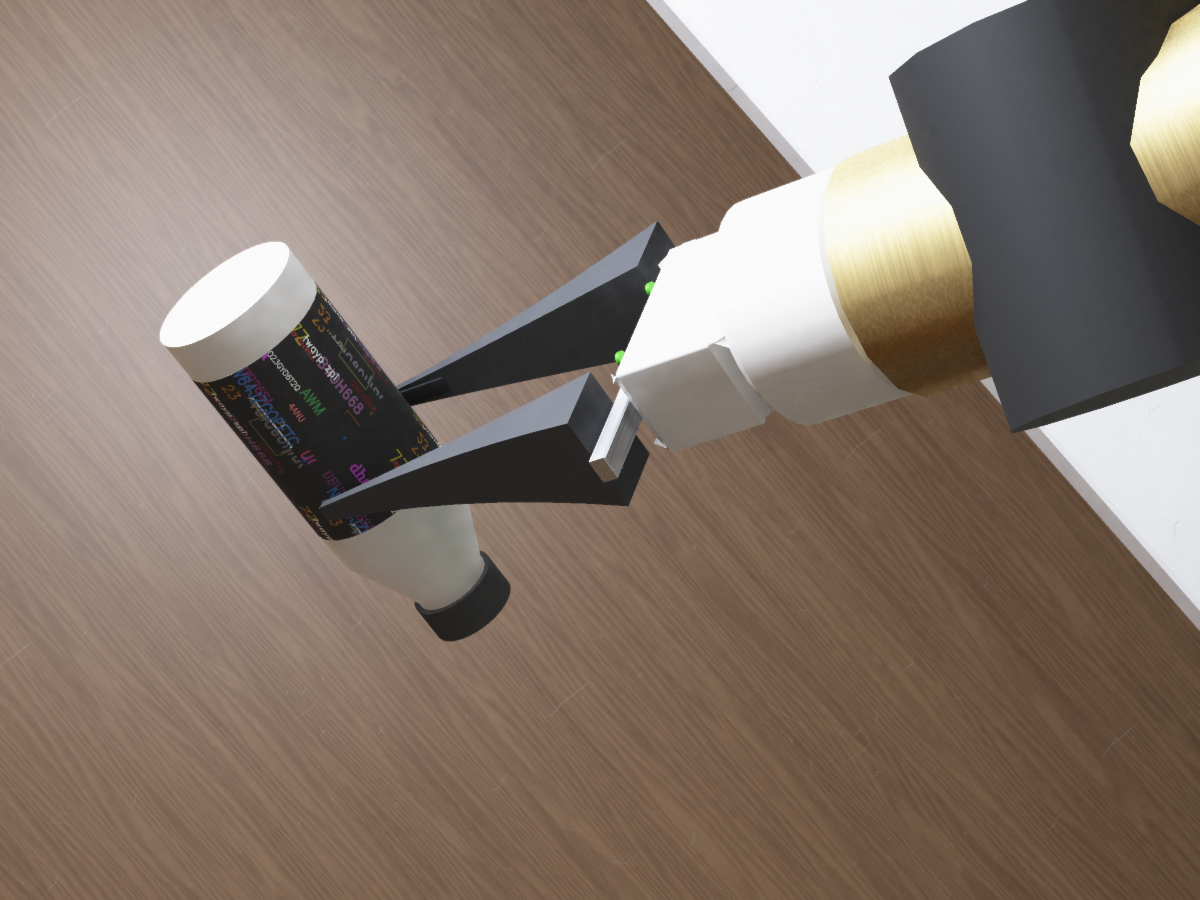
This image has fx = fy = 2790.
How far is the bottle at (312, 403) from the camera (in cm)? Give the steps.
Actual size ≈ 14.7 cm
Opposite edges: (208, 274), (488, 623)
Size in pixels = √((488 - 208)² + (623 - 274)²) = 447 px
Depth = focal length · actual size / size in pixels = 2790 · 14.7 / 447 = 91.8 cm
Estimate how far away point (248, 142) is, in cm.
184.6
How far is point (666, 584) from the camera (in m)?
1.826
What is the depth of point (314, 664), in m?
1.812
